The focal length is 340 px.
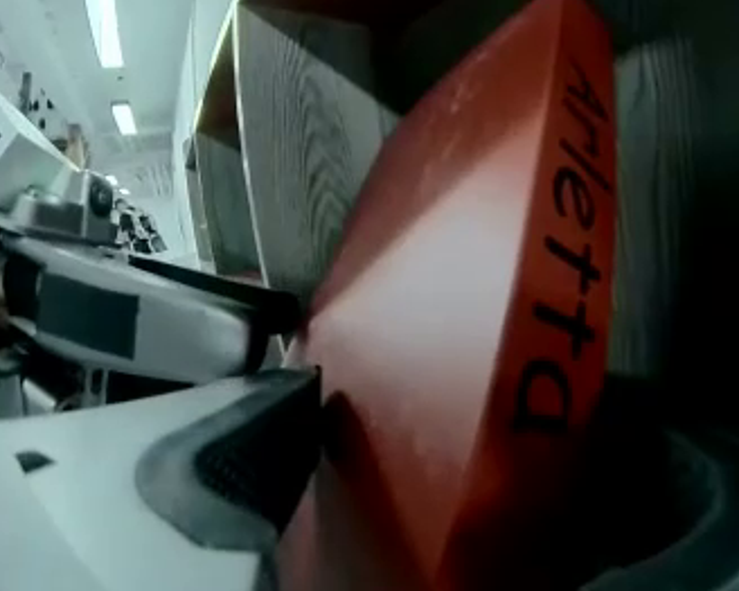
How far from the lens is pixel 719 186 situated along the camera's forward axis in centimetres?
9.4

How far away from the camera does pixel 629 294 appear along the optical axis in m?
0.150

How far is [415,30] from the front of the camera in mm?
210

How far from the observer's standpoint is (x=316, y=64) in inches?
8.09

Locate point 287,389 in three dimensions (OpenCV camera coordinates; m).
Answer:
(-0.019, 0.022, 0.083)

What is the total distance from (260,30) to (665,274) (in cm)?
28.3

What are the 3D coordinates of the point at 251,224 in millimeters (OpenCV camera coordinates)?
(-177, -99, 501)

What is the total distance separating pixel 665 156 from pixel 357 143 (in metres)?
0.199

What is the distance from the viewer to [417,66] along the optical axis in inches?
8.73

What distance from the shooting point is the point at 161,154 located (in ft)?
14.803

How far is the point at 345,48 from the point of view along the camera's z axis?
0.212 m

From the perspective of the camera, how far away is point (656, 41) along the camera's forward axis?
3.56 inches

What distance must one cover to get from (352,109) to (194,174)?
59.8 centimetres

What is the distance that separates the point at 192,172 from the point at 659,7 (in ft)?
2.644

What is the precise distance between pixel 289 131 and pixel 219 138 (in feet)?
1.045

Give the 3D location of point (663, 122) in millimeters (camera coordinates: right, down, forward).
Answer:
(134, -74, 105)

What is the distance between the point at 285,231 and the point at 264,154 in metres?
0.050

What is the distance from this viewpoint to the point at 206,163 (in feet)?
1.490
